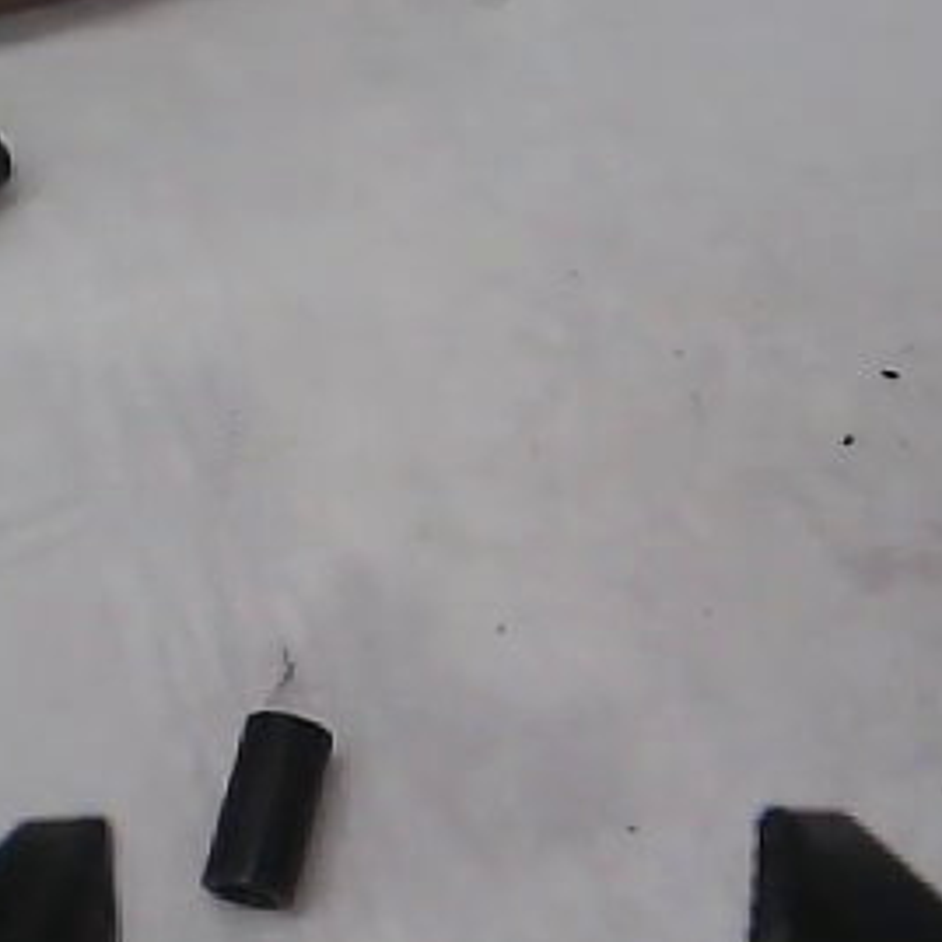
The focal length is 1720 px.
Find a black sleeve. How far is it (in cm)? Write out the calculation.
Position in the image: (274, 807)
Edge pixels: (245, 904), (296, 714)
Apparent span = √((296 − 245)² + (904 − 714)²) = 197 px
True span ≈ 3.6 cm
Distance from the camera = focal length × true span / apparent span = 1720 × 3.6 / 197 = 31.4 cm
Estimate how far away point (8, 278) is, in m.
0.373
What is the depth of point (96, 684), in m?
0.338
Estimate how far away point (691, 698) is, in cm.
35.7
